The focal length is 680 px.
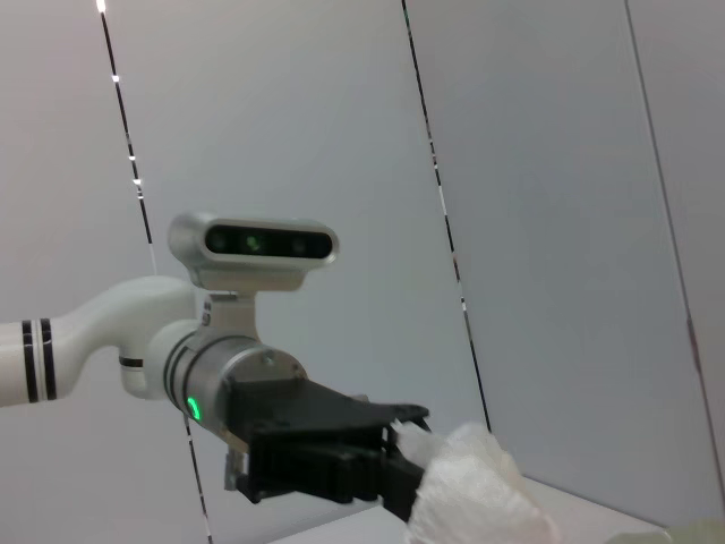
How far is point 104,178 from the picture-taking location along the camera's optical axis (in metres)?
0.83

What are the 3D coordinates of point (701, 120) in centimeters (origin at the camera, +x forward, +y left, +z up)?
(56.2, -26.9, 12.4)

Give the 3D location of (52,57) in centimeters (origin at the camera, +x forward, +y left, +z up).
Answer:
(81.6, 37.4, 25.5)

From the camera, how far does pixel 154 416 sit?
846mm

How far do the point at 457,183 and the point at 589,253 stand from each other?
0.27 m

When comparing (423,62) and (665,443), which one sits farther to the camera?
(423,62)

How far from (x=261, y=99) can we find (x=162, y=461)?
18.77 inches

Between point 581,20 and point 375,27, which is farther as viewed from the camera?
point 375,27

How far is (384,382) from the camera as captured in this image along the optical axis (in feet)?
3.12

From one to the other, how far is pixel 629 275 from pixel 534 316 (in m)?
0.18

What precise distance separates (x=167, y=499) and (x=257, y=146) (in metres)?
0.46

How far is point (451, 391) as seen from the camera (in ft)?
3.23

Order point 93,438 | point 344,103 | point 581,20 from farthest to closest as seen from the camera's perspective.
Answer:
point 344,103 → point 93,438 → point 581,20

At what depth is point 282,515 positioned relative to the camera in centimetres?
90.0

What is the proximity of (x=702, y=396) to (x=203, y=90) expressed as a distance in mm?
668

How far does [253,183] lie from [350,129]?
0.16m

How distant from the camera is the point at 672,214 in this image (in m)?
0.61

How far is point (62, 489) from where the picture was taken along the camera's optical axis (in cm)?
80.7

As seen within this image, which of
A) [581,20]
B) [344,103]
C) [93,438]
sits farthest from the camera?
[344,103]

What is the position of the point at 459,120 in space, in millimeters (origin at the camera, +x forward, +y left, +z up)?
(905, -117, 202)

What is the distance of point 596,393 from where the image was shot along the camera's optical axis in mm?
758

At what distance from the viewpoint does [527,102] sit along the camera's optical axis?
2.515ft

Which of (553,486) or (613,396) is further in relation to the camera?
(553,486)
